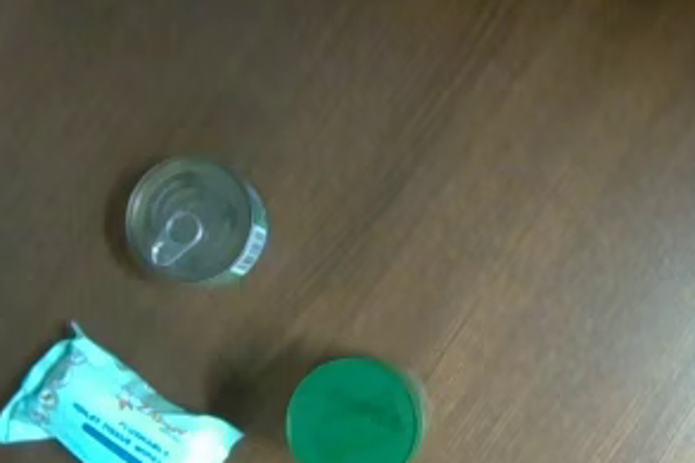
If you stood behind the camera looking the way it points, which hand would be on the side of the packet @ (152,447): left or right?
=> left
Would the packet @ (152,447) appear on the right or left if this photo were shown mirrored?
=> right
